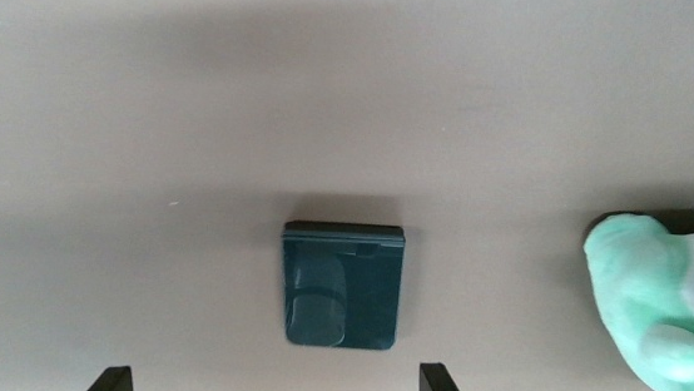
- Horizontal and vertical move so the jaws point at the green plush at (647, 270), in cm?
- The offset is 16.9 cm right and 1.8 cm up.
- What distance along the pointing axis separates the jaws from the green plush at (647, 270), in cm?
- The green plush at (647, 270): 6.1 cm.
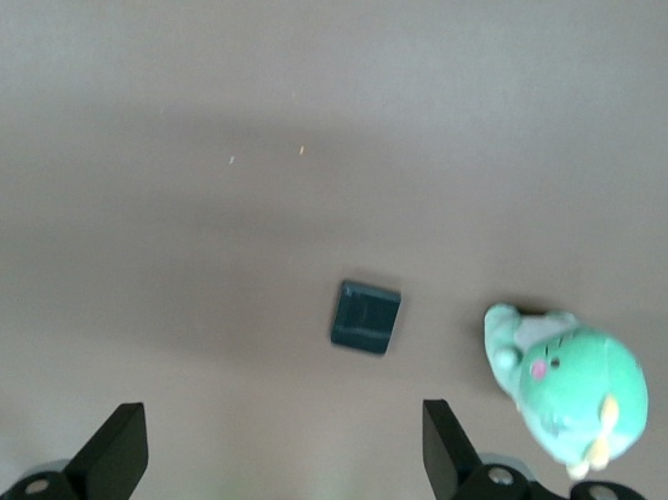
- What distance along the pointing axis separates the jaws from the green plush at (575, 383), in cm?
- The green plush at (575, 383): 21.9 cm.
